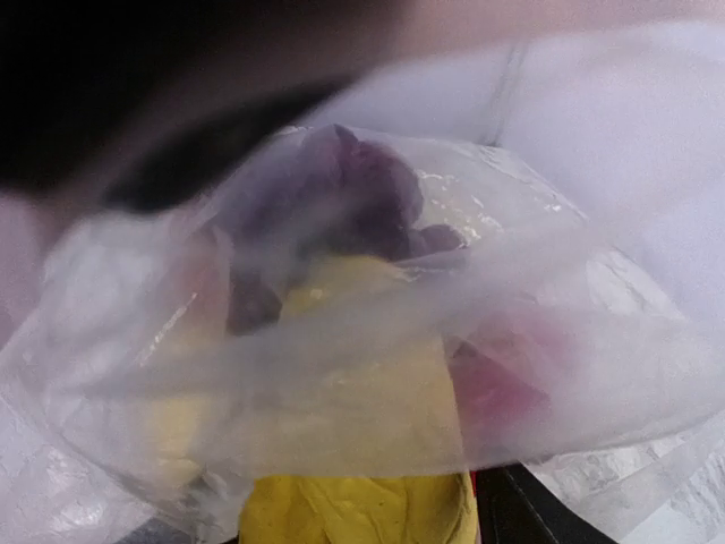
closer one? the point at (581,110) / the point at (658,373)
Use a full sentence.
Answer:
Weighing the point at (581,110) against the point at (658,373) for camera distance, the nearer is the point at (658,373).
Estimate how far from the lens the point at (506,104) is. Use millimetres. Use a full sentence.
Answer:
The picture puts the point at (506,104) at a depth of 625 mm.
quick q: the point at (59,527) under 43 mm from the cam?
Answer:
Nope.
The point at (627,451) further away than the point at (544,180)?
Answer:
Nope.
What's the distance from my viewpoint to the point at (554,36)? Use millimetres. Tell me briefly.
Answer:
The point at (554,36) is at a depth of 509 mm.
From the point at (658,373), how far is the point at (627,451)? Use millimetres. Use a full sentence.
Answer:
The distance from the point at (658,373) to the point at (627,451) is 114 mm.
Estimate how far the point at (581,110) lies from the point at (544,180) in the physical scene. Use millimetres. Use a full sentence.
Answer:
The distance separating the point at (544,180) and the point at (581,110) is roughly 128 mm.
